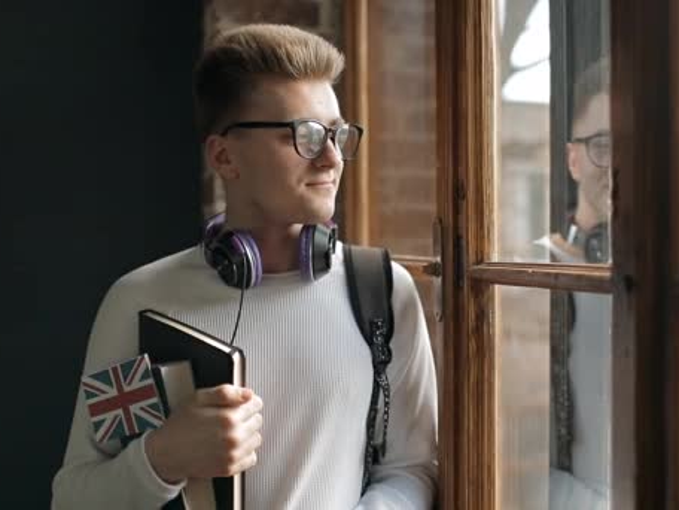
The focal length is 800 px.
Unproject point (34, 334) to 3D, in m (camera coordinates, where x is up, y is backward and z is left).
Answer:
(-0.18, -1.83, 0.69)

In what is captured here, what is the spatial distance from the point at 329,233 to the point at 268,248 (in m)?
0.08

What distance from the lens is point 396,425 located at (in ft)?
3.44

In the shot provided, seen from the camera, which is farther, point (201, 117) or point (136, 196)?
point (136, 196)

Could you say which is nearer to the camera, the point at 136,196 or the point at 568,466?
the point at 568,466

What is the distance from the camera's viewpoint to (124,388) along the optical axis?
89 centimetres

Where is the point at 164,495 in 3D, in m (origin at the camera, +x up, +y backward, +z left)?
(-0.27, -0.89, 0.19)

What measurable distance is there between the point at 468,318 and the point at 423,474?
0.22 m

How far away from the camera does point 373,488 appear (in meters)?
1.01

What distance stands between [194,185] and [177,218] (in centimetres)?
9

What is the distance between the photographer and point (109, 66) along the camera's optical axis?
73.1 inches

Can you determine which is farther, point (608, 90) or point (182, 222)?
point (182, 222)

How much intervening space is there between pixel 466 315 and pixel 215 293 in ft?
1.06

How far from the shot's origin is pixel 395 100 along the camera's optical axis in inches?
58.9

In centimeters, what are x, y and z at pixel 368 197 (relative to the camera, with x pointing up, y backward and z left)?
(11, -160, -6)

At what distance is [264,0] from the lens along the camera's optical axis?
1716 millimetres

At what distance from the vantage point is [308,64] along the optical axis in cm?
99

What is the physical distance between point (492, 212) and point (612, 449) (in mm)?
378

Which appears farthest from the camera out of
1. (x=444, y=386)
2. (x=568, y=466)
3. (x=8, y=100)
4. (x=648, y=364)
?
(x=8, y=100)

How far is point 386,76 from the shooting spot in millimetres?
1530

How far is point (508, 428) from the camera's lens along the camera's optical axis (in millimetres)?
986

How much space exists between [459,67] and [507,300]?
303 mm

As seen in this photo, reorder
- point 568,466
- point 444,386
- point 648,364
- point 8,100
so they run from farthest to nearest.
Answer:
point 8,100, point 444,386, point 568,466, point 648,364
